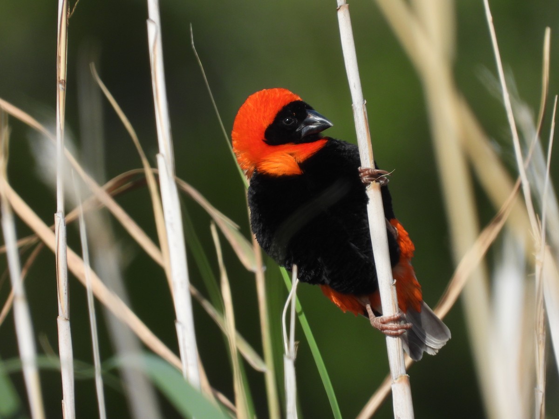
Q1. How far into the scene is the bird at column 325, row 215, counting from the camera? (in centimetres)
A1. 31.9

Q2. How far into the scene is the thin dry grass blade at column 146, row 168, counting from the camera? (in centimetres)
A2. 25.7

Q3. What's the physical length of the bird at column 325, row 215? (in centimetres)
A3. 11.4

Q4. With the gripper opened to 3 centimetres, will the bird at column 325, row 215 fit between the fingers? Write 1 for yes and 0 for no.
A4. 0

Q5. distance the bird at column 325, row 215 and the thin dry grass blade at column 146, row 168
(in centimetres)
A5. 8.4

